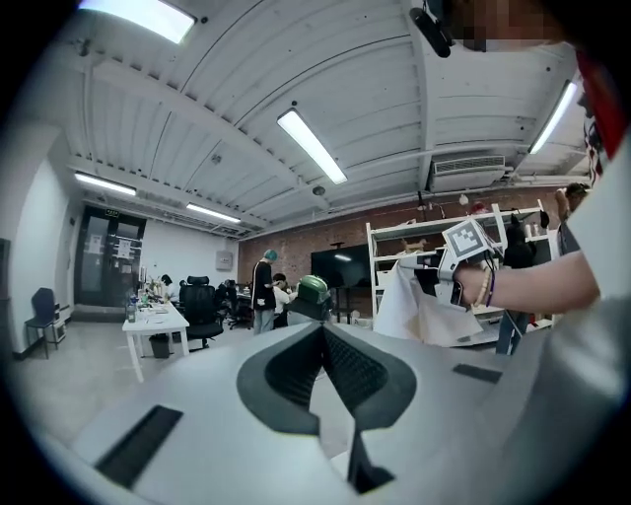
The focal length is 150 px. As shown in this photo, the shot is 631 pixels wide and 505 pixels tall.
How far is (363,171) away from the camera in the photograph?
7.245 feet

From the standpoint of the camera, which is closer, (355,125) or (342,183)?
(355,125)

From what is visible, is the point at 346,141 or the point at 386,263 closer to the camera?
the point at 346,141

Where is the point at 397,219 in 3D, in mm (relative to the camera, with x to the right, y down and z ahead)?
(1498, -594, 2556)

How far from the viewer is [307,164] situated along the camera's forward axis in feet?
6.763

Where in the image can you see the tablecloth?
(414, 307)

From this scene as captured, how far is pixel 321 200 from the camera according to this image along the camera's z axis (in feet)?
9.854

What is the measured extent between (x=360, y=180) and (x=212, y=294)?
3113 mm

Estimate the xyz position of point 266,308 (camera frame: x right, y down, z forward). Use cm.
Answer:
(-67.6, 76.1, 185.9)

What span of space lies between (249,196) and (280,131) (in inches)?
67.83

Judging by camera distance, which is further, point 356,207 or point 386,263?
point 356,207

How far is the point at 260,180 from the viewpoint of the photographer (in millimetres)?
2388

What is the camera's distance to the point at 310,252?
333.3 centimetres

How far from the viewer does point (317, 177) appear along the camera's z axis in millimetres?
2377

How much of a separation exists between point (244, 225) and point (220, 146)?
2726 mm

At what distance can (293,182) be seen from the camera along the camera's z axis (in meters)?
2.233

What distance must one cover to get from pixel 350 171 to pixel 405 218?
1341 millimetres

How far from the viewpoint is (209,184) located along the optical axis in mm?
2255
